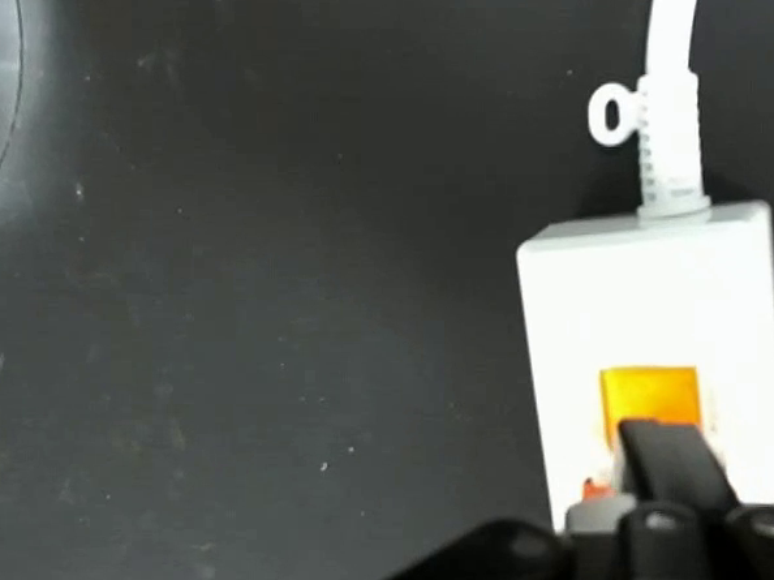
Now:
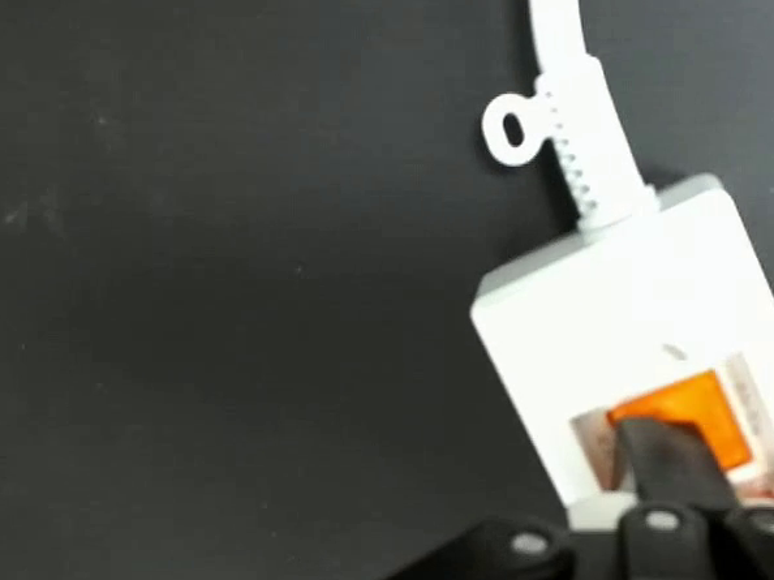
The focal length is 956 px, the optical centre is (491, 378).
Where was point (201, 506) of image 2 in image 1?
[235, 328]
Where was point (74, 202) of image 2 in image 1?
[190, 61]
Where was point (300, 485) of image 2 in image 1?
[310, 332]
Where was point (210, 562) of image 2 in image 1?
[233, 375]
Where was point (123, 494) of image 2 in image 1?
[181, 303]
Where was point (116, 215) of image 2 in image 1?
[217, 79]
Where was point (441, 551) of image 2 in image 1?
on the gripper
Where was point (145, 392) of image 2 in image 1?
[212, 226]
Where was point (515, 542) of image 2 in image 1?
on the gripper
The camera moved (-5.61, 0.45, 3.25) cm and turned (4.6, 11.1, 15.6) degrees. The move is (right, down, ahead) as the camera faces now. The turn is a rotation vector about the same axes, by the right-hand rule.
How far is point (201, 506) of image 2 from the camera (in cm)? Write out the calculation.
Same point in image 1: (235, 328)
Lens distortion: small
With the camera's turn undone = (235, 328) rotated by (-4.6, -11.1, -15.6) degrees = (31, 506)
Parallax in x = 31 - 201 = -170 px
Pixels from centre = 31 - 491 = -460 px
Depth = (focal length * move right - pixels from centre * move ahead) / parallax = (956 * (-5.61) - (-460) * 3.25) / (-170) = (-5363.16 - (-1495)) / (-170) = -3868.16 / (-170) = 22.8 cm
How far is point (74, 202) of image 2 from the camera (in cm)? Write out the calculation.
Same point in image 1: (190, 61)
Lens distortion: small
With the camera's turn undone = (190, 61) rotated by (-4.6, -11.1, -15.6) degrees = (-91, 243)
Parallax in x = -91 - 74 = -165 px
Pixels from centre = -91 - 491 = -582 px
Depth = (focal length * move right - pixels from centre * move ahead) / parallax = (956 * (-5.61) - (-582) * 3.25) / (-165) = (-5363.16 - (-1891.5)) / (-165) = -3471.66 / (-165) = 21.0 cm
